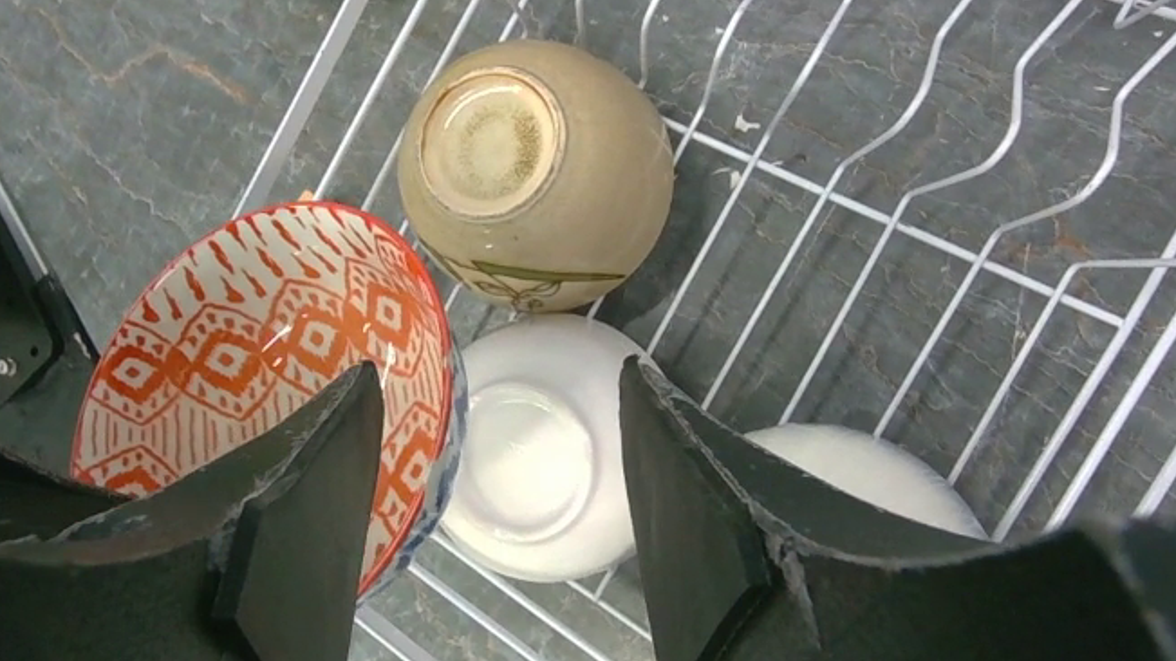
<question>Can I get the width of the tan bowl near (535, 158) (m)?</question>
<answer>Approx. 0.108 m</answer>
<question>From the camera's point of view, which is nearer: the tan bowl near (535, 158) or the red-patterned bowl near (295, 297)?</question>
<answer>The red-patterned bowl</answer>
